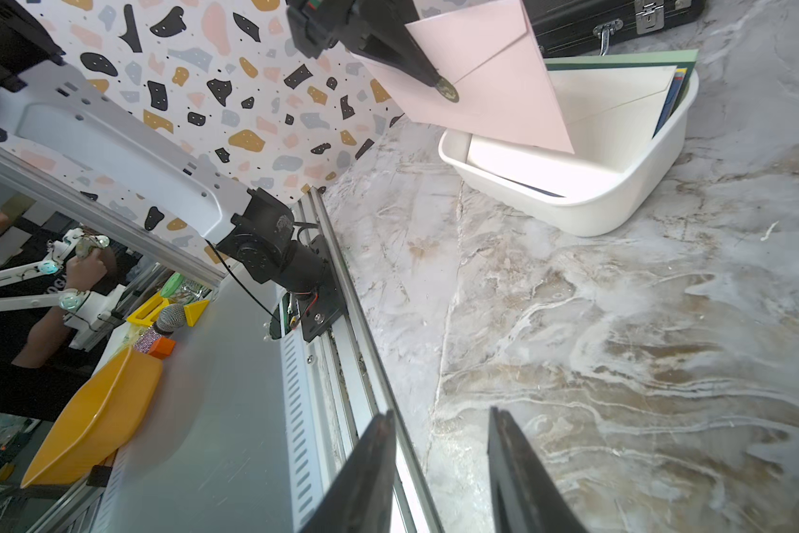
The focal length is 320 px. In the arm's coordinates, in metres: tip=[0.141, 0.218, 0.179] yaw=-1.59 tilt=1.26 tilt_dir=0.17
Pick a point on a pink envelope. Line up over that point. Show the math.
Pink envelope: pixel (478, 44)
Spot straight below the gripper: (580, 500)
Error right in the image ≈ 0.035 m (measured parallel to the ground, though from here the point appears left of the landing spot)
Error up in the image ≈ 0.204 m
Image right, in the arm's axes = (cos(yaw), sin(yaw)) = (cos(-1.59), sin(-1.59)) = (-0.019, -1.000)
Image up, in the arm's axes = (-sin(yaw), cos(yaw)) = (1.000, -0.019)
Move = error right × image right + error up × image up = 0.035 × (-0.019, -1.000) + 0.204 × (1.000, -0.019) = (0.203, -0.039) m
New position = tip + move = (0.141, 0.218) + (0.203, -0.039) = (0.344, 0.179) m
Length of the move = √(0.203² + (-0.039)²) = 0.207 m
Lined up before moving (within 0.02 m)? 0.207 ≥ 0.02, so no
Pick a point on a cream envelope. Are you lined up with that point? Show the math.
Cream envelope: pixel (612, 101)
Spot straight below the gripper: (580, 500)
Error right in the image ≈ 0.114 m
Error up in the image ≈ 0.248 m
Image right, in the arm's axes = (cos(yaw), sin(yaw)) = (cos(-1.59), sin(-1.59)) = (-0.019, -1.000)
Image up, in the arm's axes = (-sin(yaw), cos(yaw)) = (1.000, -0.019)
Move = error right × image right + error up × image up = 0.114 × (-0.019, -1.000) + 0.248 × (1.000, -0.019) = (0.246, -0.119) m
New position = tip + move = (0.141, 0.218) + (0.246, -0.119) = (0.387, 0.099) m
Length of the move = √(0.246² + (-0.119)²) = 0.273 m
Lined up (within 0.02 m)? 0.273 ≥ 0.02, so no
